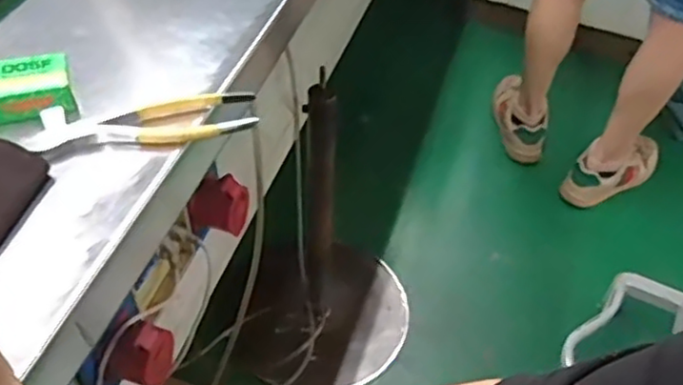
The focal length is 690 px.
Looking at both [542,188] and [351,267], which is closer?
[351,267]

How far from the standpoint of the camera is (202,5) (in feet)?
2.300

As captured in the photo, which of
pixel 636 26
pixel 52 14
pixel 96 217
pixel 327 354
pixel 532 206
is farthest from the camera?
pixel 636 26

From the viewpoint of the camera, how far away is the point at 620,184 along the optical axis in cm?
148.4

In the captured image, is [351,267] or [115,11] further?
[351,267]

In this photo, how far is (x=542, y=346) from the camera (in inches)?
58.23

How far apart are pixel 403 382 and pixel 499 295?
375 mm

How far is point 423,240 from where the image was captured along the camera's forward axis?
1499 millimetres

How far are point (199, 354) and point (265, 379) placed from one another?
12.7 cm

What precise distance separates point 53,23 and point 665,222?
132.7 cm

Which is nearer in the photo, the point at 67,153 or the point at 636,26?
the point at 67,153

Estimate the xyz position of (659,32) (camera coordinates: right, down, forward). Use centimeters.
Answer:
(54.2, -27.1, 119.1)

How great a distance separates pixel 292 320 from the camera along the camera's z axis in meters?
1.295

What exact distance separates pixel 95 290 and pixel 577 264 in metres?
1.192

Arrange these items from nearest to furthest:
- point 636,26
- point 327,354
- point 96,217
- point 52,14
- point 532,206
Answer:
point 96,217 < point 52,14 < point 327,354 < point 532,206 < point 636,26

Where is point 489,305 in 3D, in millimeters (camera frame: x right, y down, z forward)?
(321, 247, 1496)

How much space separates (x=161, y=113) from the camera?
22.75 inches

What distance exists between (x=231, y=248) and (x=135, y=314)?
0.187m

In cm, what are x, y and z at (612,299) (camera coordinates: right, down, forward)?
(48.0, 19.1, 122.2)

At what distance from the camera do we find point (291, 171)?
131.6cm

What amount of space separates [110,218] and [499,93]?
1353 millimetres

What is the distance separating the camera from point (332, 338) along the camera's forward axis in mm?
1219

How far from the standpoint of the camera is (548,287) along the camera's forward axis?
1.467 meters
